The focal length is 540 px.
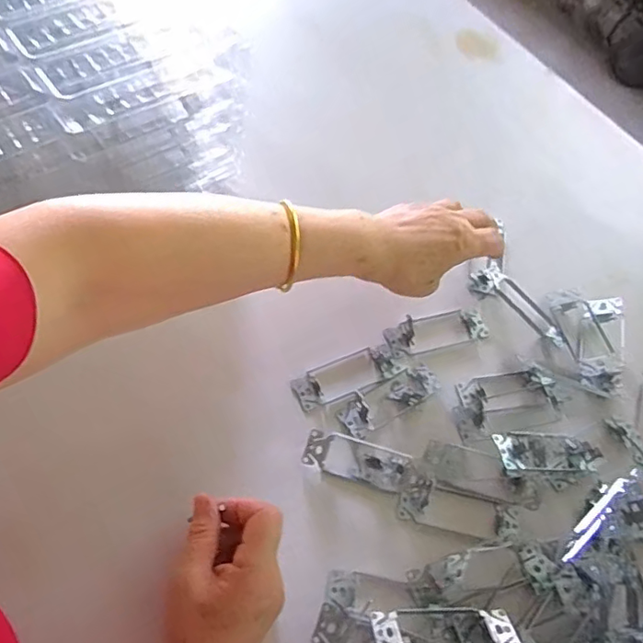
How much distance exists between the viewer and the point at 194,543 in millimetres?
364

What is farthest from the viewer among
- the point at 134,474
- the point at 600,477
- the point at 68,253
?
the point at 600,477

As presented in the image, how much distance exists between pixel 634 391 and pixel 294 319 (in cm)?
34.3

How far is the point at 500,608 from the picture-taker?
0.425 metres

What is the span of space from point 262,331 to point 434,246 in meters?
0.172

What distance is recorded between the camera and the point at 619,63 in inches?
90.08

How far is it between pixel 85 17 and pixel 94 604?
1.705 feet

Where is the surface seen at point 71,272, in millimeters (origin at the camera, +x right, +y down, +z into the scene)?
(-142, -27, 294)

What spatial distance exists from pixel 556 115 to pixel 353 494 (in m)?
0.559

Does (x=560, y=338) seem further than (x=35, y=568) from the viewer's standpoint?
Yes

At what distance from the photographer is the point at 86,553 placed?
40.7 cm

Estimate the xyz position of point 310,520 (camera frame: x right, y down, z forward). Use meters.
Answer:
(-0.011, 0.172, 0.451)

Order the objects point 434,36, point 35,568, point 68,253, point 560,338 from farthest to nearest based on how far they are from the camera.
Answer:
point 434,36, point 560,338, point 35,568, point 68,253

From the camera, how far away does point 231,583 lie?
1.125ft

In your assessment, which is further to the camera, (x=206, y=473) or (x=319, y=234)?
(x=206, y=473)

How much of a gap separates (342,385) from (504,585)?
21.2 cm

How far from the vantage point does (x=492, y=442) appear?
0.502m

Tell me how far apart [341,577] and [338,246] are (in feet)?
0.865

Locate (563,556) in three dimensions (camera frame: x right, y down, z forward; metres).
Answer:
(0.194, 0.194, 0.451)

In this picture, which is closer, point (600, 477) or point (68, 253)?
point (68, 253)

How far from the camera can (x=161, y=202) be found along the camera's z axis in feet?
1.174

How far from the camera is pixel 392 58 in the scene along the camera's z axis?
80.9 cm

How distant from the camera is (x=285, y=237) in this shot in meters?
0.383
